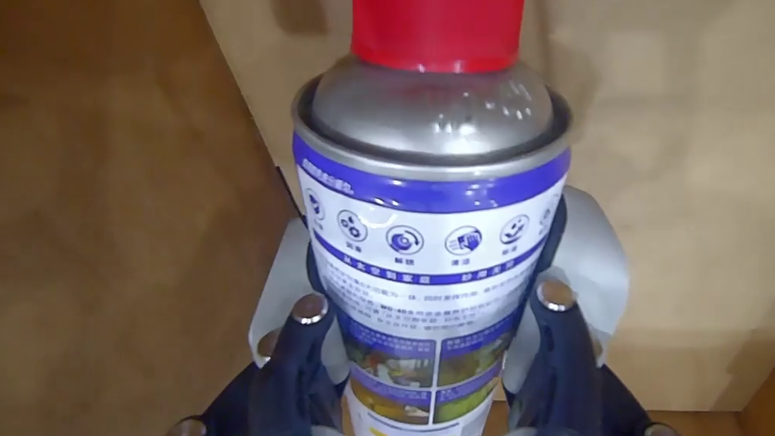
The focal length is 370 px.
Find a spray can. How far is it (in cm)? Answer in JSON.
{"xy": [431, 149], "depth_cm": 6.3}
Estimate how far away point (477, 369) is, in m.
0.10
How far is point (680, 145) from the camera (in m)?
0.11
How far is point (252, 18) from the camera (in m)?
0.10
